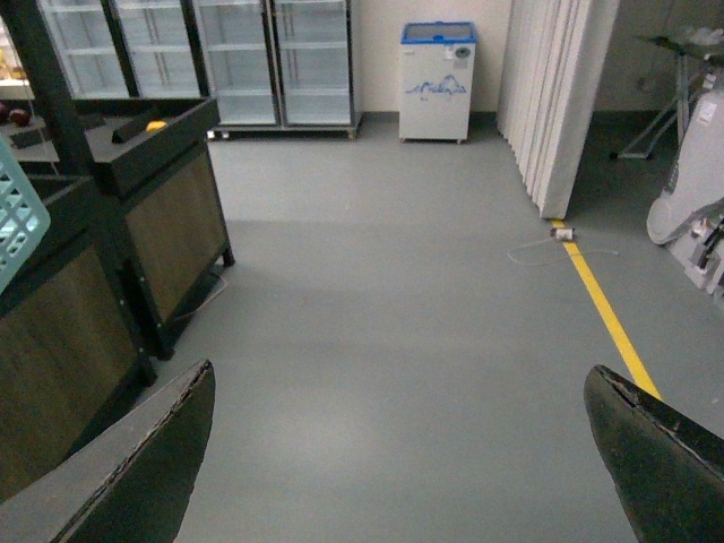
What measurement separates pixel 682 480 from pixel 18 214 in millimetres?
525

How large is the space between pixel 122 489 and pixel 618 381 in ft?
0.300

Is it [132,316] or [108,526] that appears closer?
[108,526]

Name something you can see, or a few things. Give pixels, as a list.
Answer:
- folding partition (554, 89)
- white freezer (436, 68)
- dark wooden display stand (136, 215)

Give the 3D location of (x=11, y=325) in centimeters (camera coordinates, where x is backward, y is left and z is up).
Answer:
(-92.1, 72.4, -10.0)

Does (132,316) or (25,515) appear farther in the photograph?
(132,316)

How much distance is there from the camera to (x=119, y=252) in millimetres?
1244

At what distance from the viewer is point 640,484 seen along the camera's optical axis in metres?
0.083

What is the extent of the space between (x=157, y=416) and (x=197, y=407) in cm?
1.1

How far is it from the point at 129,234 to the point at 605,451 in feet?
4.555

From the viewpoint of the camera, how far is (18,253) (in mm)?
411

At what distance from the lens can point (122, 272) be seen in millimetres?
1279

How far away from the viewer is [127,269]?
1.280m

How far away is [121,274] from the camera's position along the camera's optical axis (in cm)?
127.7

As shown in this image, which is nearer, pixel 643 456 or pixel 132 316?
pixel 643 456

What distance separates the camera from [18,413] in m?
0.941

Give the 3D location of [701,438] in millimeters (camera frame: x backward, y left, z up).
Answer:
(-75, -57, -27)

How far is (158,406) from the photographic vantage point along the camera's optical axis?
81 millimetres
